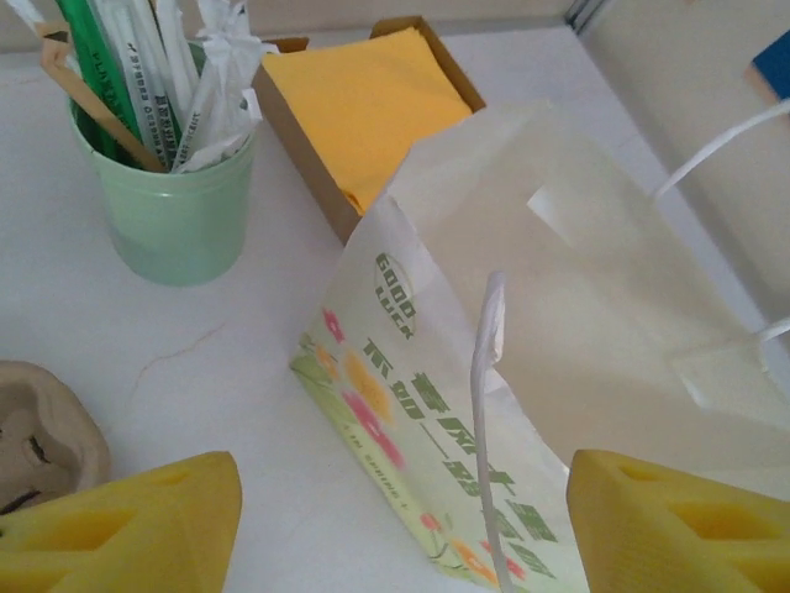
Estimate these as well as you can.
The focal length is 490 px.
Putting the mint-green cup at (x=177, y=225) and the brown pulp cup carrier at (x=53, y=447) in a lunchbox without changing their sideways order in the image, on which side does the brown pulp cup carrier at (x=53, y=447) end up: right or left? left
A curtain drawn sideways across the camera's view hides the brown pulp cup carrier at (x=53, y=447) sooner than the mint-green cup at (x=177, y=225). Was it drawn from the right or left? left
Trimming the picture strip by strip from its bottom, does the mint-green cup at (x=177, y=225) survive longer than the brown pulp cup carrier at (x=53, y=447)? yes
